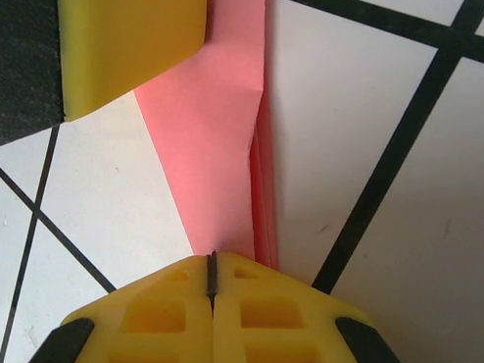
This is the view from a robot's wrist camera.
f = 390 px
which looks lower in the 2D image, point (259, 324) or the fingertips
Point (259, 324) is lower in the 2D image.
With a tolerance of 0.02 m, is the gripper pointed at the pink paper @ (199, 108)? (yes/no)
no
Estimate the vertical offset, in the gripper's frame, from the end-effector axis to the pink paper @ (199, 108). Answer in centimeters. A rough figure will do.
Move the gripper 4 cm up.
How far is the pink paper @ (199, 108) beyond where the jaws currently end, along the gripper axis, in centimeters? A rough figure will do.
Around 2 cm to go.
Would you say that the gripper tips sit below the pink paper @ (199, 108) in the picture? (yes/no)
Yes.
